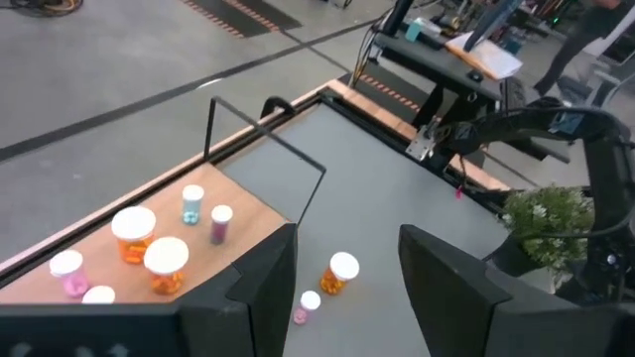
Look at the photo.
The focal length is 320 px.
Starting at the cap @ (133, 223) and applying the offset to the small pink bottle @ (310, 298) twice, on which side of the small pink bottle @ (310, 298) do you land, left or right? right
Seen from the reverse side of a transparent slide of this photo, which side of the cap @ (133, 223) is the small pink bottle @ (310, 298) on: right or left? left
